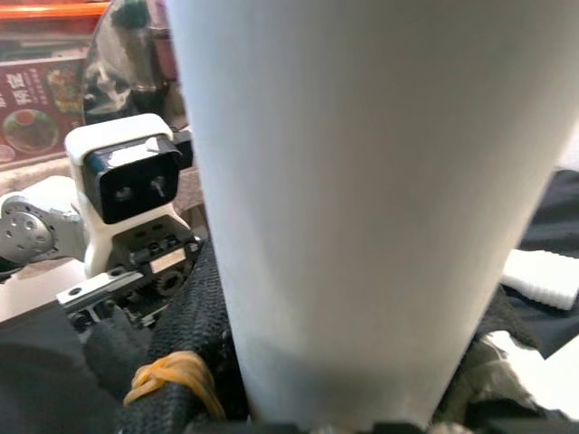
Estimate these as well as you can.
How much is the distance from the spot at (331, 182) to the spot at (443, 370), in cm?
4.6 cm

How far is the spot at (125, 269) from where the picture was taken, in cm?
18.7 cm

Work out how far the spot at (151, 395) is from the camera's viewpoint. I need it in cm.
6.3 cm

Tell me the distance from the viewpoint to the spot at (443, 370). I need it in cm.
6.5 cm

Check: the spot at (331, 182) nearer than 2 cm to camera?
Nope

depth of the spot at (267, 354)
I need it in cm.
6.3 cm

